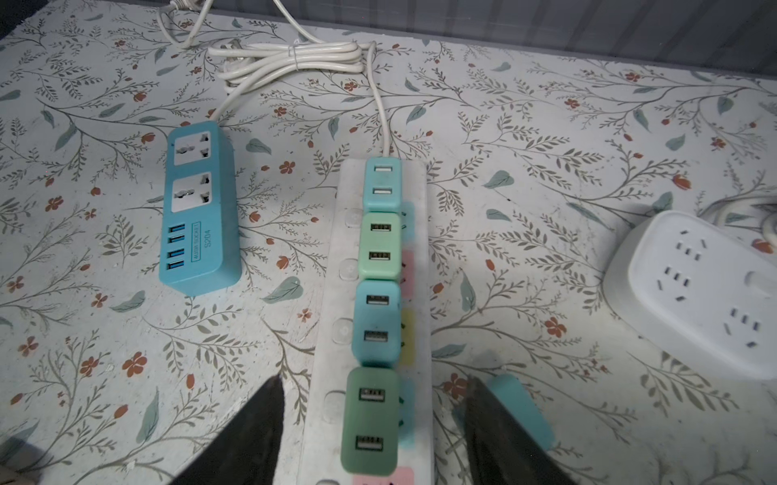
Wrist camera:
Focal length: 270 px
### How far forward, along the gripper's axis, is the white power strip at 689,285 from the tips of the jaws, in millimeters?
94 millimeters

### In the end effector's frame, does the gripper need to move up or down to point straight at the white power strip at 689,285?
Down

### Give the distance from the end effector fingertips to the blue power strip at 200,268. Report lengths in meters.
0.177 meters

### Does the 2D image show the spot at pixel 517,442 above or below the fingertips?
Below

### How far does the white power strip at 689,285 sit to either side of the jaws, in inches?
Right: 8.9 inches

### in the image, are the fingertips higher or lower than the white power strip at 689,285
Lower

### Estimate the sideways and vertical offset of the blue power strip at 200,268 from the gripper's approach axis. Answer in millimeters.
Left: 130 millimeters, down: 27 millimeters

